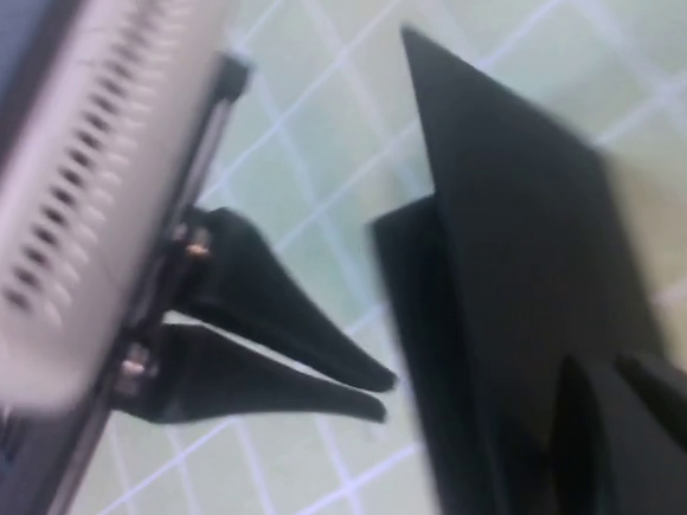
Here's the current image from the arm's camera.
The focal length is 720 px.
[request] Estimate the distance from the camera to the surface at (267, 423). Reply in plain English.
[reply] The surface at (267, 423) sits about 32 centimetres away.
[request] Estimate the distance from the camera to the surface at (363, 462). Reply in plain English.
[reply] The surface at (363, 462) sits about 28 centimetres away.
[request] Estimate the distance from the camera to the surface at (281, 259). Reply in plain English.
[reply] The surface at (281, 259) sits about 33 centimetres away.
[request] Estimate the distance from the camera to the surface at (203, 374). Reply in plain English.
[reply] The surface at (203, 374) sits about 17 centimetres away.
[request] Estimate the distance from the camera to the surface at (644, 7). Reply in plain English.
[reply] The surface at (644, 7) sits about 25 centimetres away.
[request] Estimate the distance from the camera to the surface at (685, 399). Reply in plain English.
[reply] The surface at (685, 399) sits about 9 centimetres away.
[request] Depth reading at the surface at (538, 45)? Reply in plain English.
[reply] That's 27 centimetres.
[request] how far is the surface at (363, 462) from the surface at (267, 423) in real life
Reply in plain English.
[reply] 5 centimetres or so.
